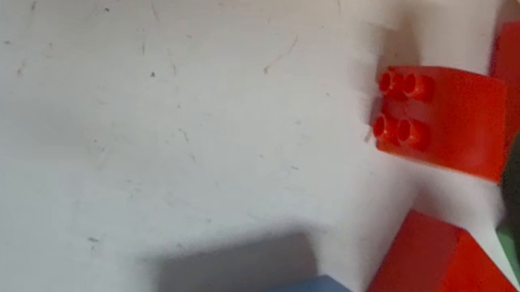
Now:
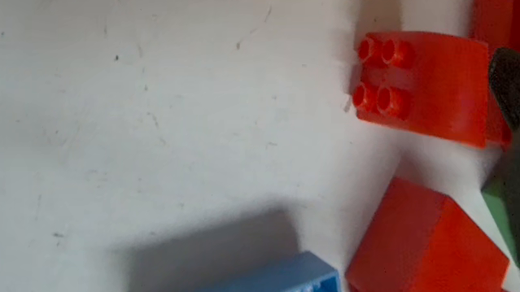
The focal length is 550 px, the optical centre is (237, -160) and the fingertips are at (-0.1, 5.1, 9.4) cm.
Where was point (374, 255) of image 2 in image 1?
[390, 284]
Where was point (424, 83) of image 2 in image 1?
[443, 117]
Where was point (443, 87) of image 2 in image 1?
[461, 122]
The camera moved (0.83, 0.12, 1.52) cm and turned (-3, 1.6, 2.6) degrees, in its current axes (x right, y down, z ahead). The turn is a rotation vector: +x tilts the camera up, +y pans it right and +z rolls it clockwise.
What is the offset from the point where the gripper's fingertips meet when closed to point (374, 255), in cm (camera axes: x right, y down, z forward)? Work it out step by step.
Same point in image 1: (390, 284)
Lens distortion: small
With the camera's turn undone = (390, 284) rotated by (3, -1.6, -2.6) degrees = (386, 229)
Disparity in y = 229 - 255 = -26 px
Pixels from centre = 229 - (-160) = 389 px
Depth = (focal length × move down - pixels from centre × move ahead) / disparity = (550 × 0.12 - 389 × 1.52) / (-26) = (66 - 591.28) / (-26) = -525.28 / (-26) = 20.2 cm
Right of the camera ≈ 5.1 cm
Down from the camera ≈ 14.3 cm
Offset = (right, down, depth) - fingertips = (5.1, 14.3, 20.2) - (-0.1, 5.1, 9.4) = (5.2, 9.2, 10.8) cm
Between the fingers? no
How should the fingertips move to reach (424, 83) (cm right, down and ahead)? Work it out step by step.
Same point in image 1: (443, 117)
Lens distortion: small, but non-square pixels can throw off triangulation
Depth ≈ 19.3 cm
Right of the camera ≈ 6.6 cm
Down from the camera ≈ 8.0 cm
Offset = (right, down, depth) - fingertips = (6.6, 8.0, 19.3) - (-0.1, 5.1, 9.4) = (6.7, 2.9, 9.9) cm
Between the fingers? no
